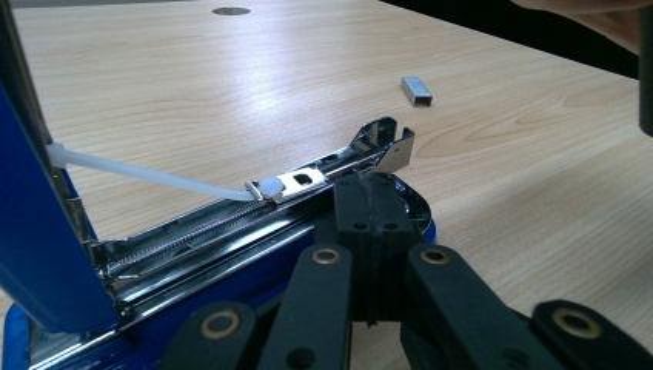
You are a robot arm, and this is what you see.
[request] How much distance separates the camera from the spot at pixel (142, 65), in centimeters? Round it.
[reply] Roughly 27 cm.
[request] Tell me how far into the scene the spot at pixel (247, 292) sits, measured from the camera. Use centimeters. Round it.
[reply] 8 cm or so.
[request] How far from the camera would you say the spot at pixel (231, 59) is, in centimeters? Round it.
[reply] Estimated at 29 cm.
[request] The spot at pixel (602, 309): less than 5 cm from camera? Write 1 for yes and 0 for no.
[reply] 0
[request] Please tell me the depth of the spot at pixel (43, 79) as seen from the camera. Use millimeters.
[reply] It's 242 mm away.
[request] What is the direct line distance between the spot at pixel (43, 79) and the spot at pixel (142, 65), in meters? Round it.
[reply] Looks like 0.07 m.
